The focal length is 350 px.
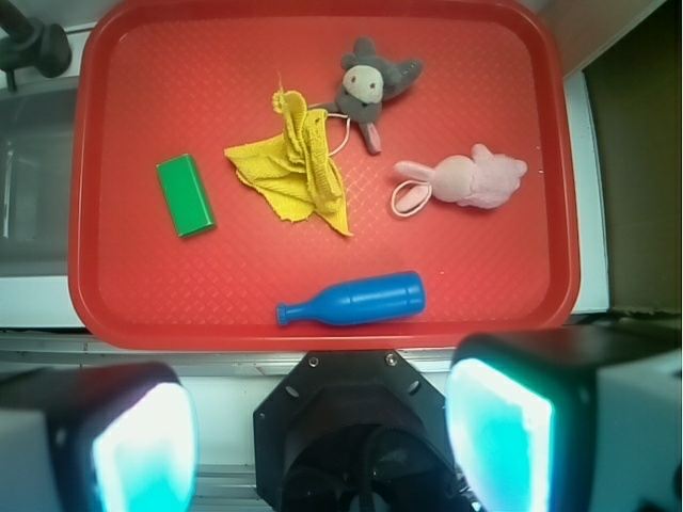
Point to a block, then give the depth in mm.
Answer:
(186, 196), 270 mm

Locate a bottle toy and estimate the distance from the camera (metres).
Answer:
[356, 300], 0.249 metres

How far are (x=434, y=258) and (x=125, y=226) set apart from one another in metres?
0.248

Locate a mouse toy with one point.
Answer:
[372,79]

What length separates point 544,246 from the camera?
28.0 centimetres

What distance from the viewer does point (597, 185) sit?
29.3cm

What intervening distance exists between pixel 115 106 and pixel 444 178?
27.5 centimetres

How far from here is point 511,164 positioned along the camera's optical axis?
249mm

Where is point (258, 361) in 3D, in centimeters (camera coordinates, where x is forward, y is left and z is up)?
(26.9, 5.0, -7.7)

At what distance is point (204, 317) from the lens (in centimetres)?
27.2

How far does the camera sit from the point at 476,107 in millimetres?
288

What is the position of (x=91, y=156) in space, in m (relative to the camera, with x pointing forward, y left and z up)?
(0.274, 0.189, 0.085)

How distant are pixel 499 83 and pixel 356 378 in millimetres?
270

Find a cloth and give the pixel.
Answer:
(296,164)

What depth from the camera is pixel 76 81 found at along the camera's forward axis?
0.953ft

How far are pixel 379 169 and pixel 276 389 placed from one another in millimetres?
186

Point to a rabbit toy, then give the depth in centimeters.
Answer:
(470, 180), 24.8 centimeters

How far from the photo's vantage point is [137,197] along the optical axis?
11.02 inches

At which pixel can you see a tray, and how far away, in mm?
(108, 320), 266 mm

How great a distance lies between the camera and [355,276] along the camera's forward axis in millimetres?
274
